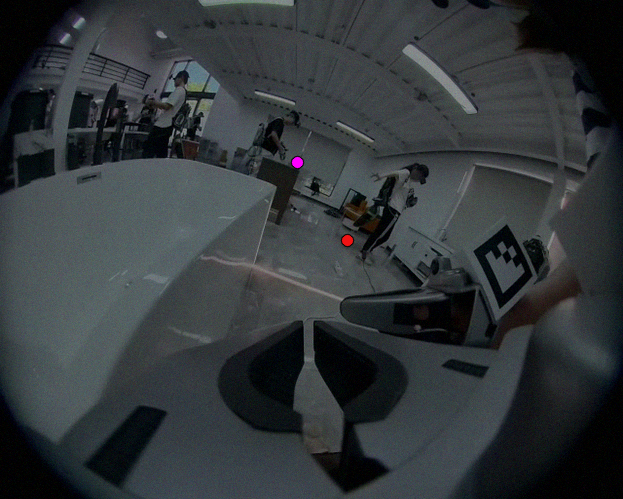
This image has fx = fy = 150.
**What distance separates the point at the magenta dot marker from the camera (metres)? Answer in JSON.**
{"estimate_m": 1.81}

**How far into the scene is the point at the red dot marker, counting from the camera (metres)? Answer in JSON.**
{"estimate_m": 2.52}

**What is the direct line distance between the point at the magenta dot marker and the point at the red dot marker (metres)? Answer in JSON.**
{"estimate_m": 1.50}

